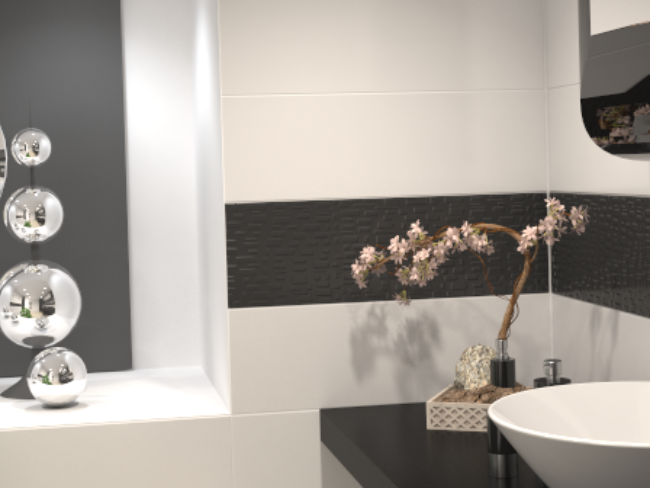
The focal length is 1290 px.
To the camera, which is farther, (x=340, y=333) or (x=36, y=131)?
(x=36, y=131)

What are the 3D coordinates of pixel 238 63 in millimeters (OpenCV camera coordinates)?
(-227, -475, 3359)

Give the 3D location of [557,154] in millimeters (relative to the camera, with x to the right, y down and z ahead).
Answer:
(626, -241, 3461)

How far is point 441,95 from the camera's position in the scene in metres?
3.47

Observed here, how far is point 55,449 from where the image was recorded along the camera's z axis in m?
3.33

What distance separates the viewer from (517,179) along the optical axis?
11.6 ft

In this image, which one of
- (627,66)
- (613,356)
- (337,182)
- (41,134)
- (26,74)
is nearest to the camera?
(627,66)

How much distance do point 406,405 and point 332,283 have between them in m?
0.38

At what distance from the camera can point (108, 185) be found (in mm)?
4125

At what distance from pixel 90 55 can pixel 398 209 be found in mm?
1243

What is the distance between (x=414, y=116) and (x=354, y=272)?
0.46m

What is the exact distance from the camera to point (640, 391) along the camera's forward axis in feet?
8.18

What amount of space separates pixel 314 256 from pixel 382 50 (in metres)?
0.58

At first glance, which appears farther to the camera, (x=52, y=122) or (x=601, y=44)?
(x=52, y=122)

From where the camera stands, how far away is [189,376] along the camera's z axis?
4023mm

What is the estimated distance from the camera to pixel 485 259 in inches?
138

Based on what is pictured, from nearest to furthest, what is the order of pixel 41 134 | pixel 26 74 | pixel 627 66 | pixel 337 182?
pixel 627 66 < pixel 337 182 < pixel 41 134 < pixel 26 74

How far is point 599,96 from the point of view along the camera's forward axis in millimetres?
2573

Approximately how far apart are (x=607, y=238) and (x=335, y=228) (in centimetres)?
72

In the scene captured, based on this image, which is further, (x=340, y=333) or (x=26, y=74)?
(x=26, y=74)

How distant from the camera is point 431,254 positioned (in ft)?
11.4

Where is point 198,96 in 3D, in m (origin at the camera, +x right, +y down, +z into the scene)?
(-0.39, -0.46, 3.98)

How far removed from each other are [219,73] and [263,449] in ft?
3.28
